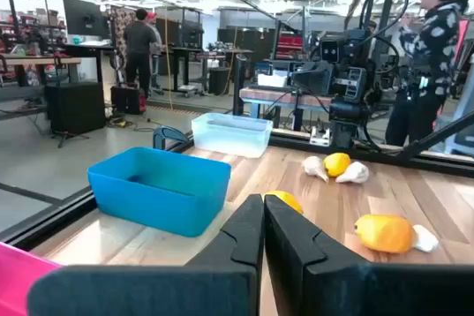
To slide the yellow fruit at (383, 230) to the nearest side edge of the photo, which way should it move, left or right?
right
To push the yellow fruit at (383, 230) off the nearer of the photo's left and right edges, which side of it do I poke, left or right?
left
